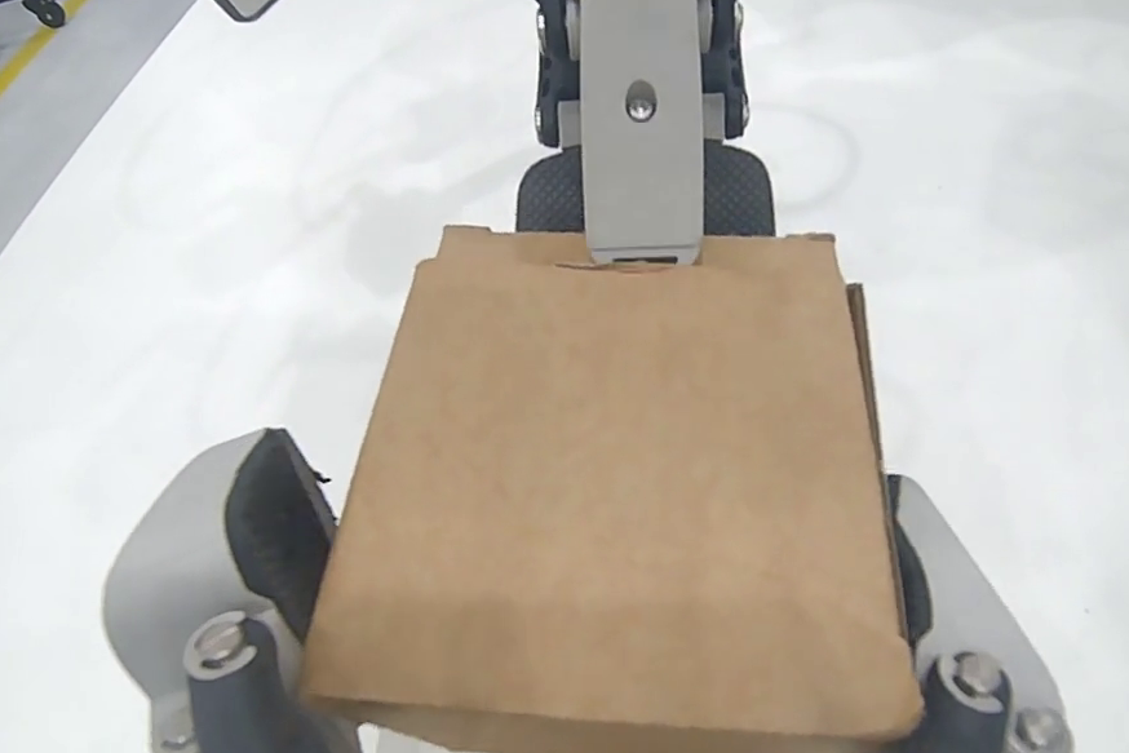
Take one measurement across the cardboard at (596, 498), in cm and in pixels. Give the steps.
Real size ≈ 8.0 cm
Endpoints: (349, 492), (887, 507)
Size in pixels = √((887 - 349)² + (507 - 492)²) = 538 px
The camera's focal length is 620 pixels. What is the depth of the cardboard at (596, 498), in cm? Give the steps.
Depth = focal length · real size / size in pixels = 620 · 8.0 / 538 = 9.2 cm
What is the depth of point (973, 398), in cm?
19.5
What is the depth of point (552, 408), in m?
0.099
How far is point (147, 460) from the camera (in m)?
0.191
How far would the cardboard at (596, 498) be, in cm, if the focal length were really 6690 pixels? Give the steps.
Depth = focal length · real size / size in pixels = 6690 · 8.0 / 538 = 99.5 cm
